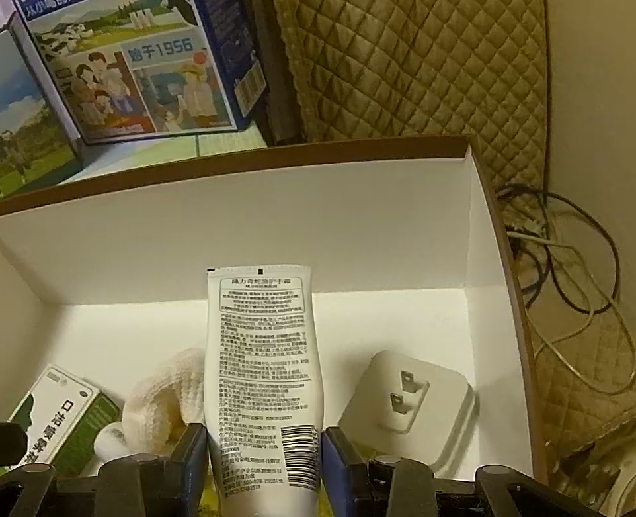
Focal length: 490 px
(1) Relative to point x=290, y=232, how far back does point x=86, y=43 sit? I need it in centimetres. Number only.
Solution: 15.7
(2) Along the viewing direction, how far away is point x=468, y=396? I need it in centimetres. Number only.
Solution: 23.7
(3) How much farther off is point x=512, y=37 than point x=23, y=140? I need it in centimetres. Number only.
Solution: 15.5
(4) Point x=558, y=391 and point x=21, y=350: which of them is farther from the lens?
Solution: point x=558, y=391
